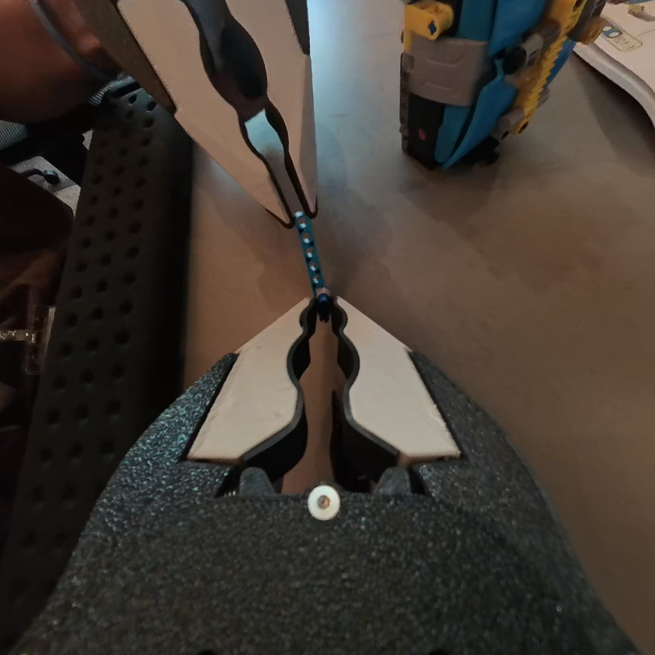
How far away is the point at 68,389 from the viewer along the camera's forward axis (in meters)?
0.174

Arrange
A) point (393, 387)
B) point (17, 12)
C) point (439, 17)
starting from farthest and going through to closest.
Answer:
point (17, 12) > point (439, 17) > point (393, 387)

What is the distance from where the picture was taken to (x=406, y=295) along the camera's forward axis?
16.3 cm

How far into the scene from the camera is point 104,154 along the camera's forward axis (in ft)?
0.784

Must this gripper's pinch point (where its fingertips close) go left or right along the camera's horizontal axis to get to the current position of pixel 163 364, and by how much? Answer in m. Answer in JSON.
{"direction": "left", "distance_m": 0.103}

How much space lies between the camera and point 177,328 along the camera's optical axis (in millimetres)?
189

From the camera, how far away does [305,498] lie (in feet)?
0.176

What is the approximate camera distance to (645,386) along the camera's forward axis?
0.124 meters

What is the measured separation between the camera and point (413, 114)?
0.539ft

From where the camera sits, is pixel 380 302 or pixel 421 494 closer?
pixel 421 494

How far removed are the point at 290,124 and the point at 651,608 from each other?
0.795ft

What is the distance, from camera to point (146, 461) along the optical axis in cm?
6.2

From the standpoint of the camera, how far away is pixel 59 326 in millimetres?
192

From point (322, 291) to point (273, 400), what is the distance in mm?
81

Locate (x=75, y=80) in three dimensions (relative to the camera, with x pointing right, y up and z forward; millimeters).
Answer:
(-207, 203, 226)

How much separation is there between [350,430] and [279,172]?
0.209m

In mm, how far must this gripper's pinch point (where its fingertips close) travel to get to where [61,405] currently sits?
179

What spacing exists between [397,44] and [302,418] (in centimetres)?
30.5

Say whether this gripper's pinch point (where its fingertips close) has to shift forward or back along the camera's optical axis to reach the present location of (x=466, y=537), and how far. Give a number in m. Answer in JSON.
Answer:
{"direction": "back", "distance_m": 0.105}

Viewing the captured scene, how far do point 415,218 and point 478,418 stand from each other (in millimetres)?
142

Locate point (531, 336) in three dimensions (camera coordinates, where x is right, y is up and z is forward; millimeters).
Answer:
(105, -4, 141)

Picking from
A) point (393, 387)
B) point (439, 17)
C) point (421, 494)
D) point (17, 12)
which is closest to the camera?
point (421, 494)

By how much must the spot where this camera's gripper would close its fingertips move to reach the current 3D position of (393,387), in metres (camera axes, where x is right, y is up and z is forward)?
(0.020, -0.033, -0.071)

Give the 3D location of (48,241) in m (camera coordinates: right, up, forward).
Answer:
(-0.304, 0.094, 0.299)

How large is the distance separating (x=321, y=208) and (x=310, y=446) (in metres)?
0.157

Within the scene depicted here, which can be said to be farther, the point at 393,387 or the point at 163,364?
the point at 163,364

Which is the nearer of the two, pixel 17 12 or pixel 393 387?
pixel 393 387
